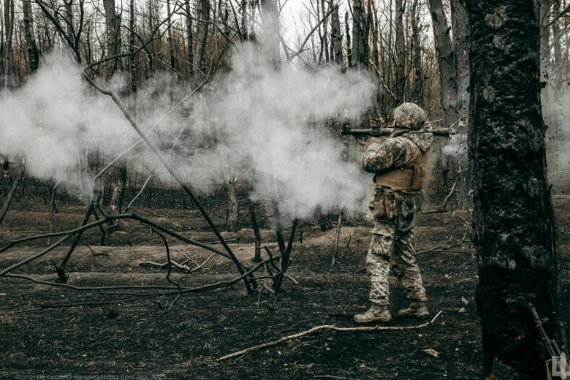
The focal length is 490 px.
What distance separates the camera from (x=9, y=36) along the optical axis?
14.2 ft

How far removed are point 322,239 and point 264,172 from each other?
84.7 inches

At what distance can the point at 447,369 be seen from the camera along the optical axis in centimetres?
334

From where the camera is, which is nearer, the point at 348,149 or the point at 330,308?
the point at 330,308

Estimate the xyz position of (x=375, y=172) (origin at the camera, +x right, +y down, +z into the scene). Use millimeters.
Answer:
(850, -169, 4579)

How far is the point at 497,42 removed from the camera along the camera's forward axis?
2.31 m

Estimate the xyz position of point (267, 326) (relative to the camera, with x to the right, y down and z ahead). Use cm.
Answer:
(-15, 121, 433)

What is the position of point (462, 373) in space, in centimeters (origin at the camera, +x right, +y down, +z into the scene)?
(119, 123, 325)

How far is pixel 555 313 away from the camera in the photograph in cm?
234

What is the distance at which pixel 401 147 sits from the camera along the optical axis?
4.40 m

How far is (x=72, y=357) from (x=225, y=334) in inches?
47.4

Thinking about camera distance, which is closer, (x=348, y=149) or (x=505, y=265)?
(x=505, y=265)

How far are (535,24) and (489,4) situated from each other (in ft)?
0.78

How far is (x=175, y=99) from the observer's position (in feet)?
65.9

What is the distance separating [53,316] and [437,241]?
5.61 metres

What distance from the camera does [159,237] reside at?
984cm

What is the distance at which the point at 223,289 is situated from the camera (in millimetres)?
5727

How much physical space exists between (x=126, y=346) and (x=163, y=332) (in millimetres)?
365

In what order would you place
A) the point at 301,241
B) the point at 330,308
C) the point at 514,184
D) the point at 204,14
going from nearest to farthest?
the point at 514,184
the point at 330,308
the point at 301,241
the point at 204,14

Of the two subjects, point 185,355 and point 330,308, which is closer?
point 185,355

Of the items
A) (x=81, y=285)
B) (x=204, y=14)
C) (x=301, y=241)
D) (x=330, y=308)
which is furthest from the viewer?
(x=204, y=14)

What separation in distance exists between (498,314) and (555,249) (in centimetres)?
41

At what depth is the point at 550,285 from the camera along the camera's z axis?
2.33m
